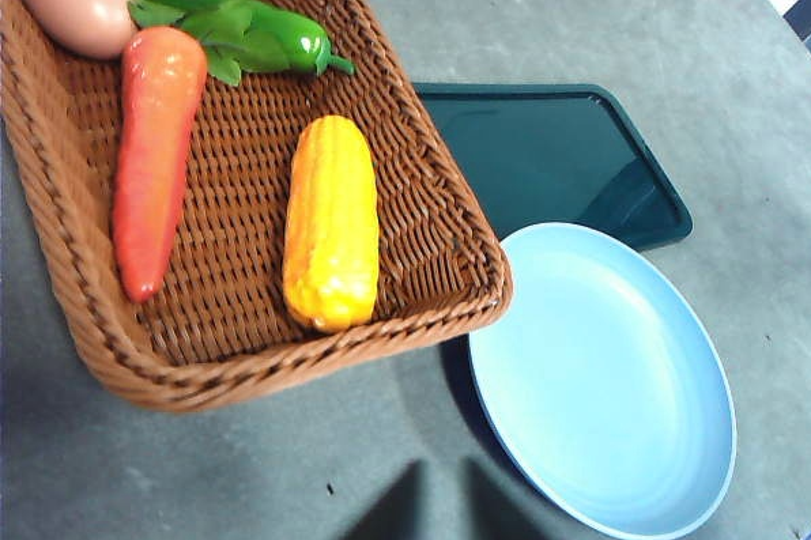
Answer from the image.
Camera's-eye view: which sideways move, left or right, would carry the gripper clear of the red-orange carrot?
right
Suppose the image is cut in two down the middle and only the left piece is saved. Is the red-orange carrot in the saved piece?
yes
The brown wicker basket seen at 215,342 gets reached by a sideways scan starting at the image centre if the scan goes which way, left or right?
left
